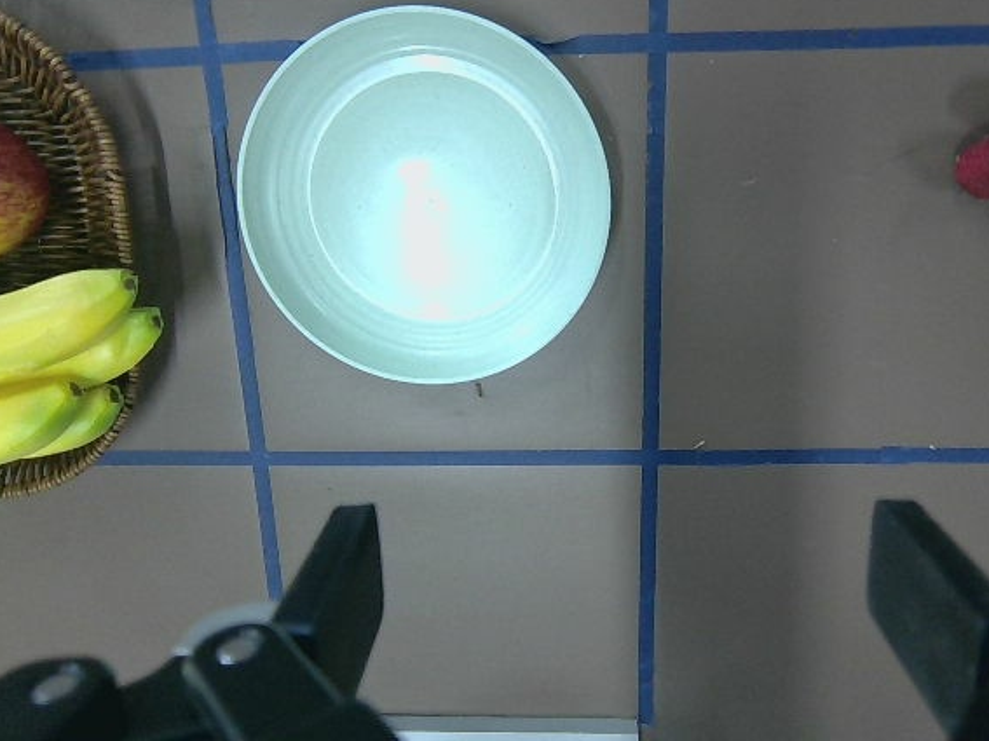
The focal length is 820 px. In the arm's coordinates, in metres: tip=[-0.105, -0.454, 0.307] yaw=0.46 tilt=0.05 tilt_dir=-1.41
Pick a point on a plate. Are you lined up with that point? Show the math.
Plate: at (424, 173)
Spot straight below the gripper: (606, 256)
Error right in the picture ≈ -0.098 m
Error up in the picture ≈ 0.045 m
Picture right, in the arm's axes = (cos(yaw), sin(yaw)) = (cos(0.46), sin(0.46)) = (0.896, 0.444)
Picture up, in the arm's axes = (-sin(yaw), cos(yaw)) = (-0.444, 0.896)
Move = error right * picture right + error up * picture up = -0.098 * (0.896, 0.444) + 0.045 * (-0.444, 0.896) = (-0.108, -0.003) m
Target = tip + move = (-0.105, -0.454) + (-0.108, -0.003) = (-0.213, -0.457) m
Distance to move = sqrt((-0.108)^2 + (-0.003)^2) = 0.108 m
Lined up (within 0.02 m)? 0.108 >= 0.02, so no
